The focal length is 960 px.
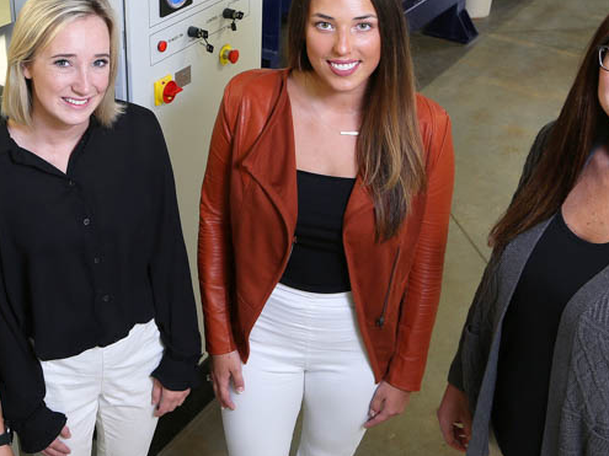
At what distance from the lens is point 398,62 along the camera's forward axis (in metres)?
1.71

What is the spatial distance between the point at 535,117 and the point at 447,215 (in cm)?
300

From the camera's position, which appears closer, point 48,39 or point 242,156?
point 48,39

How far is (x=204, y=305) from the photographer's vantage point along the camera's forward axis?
1.95 metres

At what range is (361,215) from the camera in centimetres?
175

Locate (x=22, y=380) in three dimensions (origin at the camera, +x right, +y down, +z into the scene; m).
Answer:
(-0.52, 0.28, 1.76)

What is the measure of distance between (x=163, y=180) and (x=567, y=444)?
2.75ft

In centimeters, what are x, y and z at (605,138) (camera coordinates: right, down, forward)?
(50, -15, 165)

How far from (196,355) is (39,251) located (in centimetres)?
44

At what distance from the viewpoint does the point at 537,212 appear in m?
1.66

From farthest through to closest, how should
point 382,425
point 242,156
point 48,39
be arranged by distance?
point 382,425 → point 242,156 → point 48,39

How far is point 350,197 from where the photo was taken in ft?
5.78

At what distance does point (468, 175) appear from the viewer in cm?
422

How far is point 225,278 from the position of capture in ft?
6.41

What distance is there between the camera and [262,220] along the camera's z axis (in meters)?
1.80

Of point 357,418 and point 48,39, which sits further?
point 357,418

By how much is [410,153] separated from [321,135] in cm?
17

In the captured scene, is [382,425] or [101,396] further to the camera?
[382,425]

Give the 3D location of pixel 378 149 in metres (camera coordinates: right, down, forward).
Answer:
(0.13, -0.14, 1.73)

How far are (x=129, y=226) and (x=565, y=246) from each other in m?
0.75

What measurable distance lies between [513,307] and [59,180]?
2.66 feet

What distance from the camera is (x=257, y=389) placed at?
195cm

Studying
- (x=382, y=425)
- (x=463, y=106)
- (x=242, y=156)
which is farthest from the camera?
(x=463, y=106)
